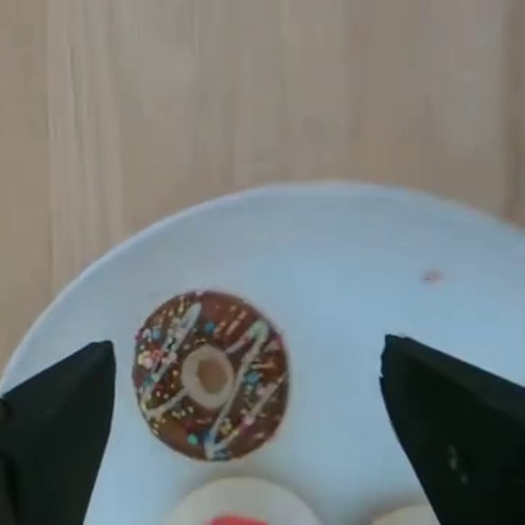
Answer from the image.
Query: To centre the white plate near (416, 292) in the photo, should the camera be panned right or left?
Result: right
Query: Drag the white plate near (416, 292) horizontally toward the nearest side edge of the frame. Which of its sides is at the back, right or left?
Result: left
